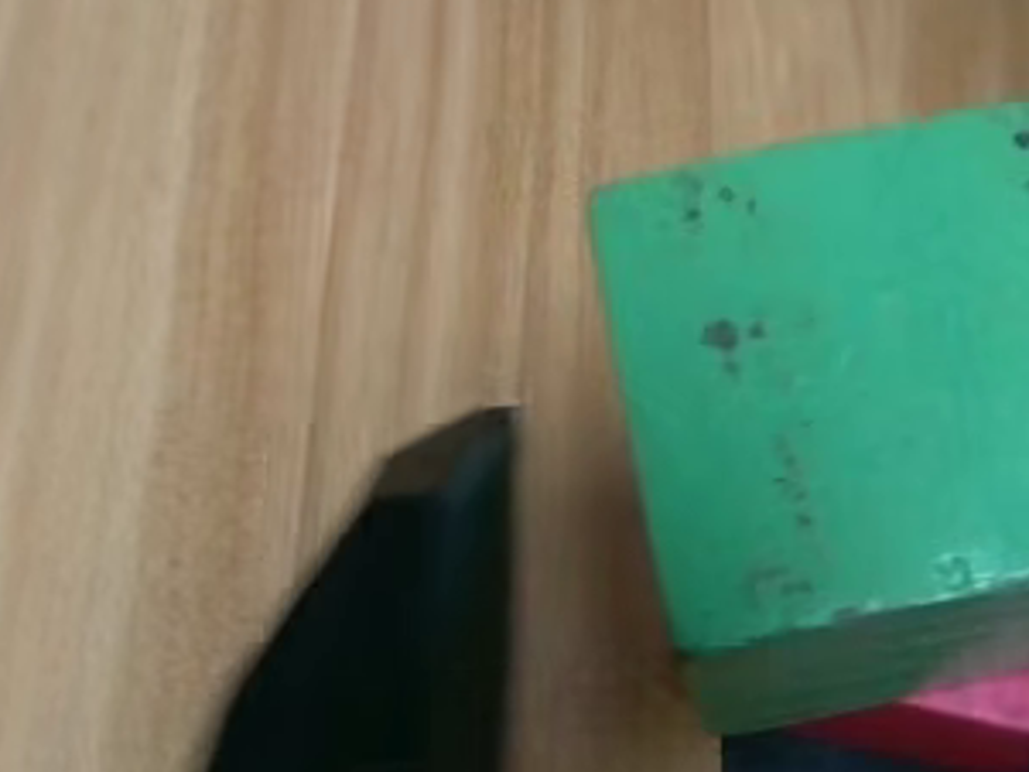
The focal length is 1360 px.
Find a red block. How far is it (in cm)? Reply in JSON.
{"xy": [993, 725], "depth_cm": 14.1}
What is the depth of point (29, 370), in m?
0.198
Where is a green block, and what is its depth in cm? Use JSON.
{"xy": [917, 473], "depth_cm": 10.9}
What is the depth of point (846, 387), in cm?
11.2
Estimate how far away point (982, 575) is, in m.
0.106
